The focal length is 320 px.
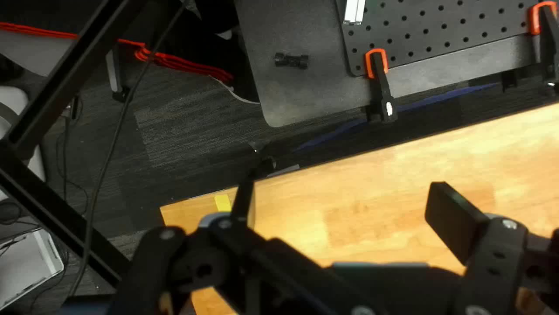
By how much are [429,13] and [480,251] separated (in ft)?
1.593

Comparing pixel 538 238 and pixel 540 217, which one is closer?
pixel 538 238

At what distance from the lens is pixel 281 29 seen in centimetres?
51.3

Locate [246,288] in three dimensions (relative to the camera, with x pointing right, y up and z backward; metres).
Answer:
(-0.011, -0.040, -0.098)

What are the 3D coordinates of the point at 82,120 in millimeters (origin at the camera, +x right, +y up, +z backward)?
(-890, 171, -1444)

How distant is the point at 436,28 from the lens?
0.481 metres

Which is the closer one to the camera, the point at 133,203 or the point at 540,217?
the point at 540,217

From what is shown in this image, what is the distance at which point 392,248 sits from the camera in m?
0.539

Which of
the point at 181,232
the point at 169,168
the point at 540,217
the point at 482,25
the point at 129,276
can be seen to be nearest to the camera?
the point at 129,276

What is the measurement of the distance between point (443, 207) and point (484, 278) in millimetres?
69

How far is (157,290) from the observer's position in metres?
0.084

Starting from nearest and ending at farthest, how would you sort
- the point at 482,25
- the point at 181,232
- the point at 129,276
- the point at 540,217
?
the point at 129,276 → the point at 181,232 → the point at 482,25 → the point at 540,217

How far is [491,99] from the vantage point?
1213mm

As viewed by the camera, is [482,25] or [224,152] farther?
[224,152]

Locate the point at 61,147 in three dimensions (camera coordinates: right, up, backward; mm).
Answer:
(-1008, 54, -1475)

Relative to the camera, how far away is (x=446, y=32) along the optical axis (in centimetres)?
48.1

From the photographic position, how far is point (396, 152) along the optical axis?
0.517m

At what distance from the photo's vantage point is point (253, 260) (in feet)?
0.296

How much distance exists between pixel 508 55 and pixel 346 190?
31.5 centimetres

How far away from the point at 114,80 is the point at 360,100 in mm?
1190

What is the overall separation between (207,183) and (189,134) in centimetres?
23.0

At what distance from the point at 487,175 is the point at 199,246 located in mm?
530

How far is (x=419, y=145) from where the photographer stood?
513 millimetres
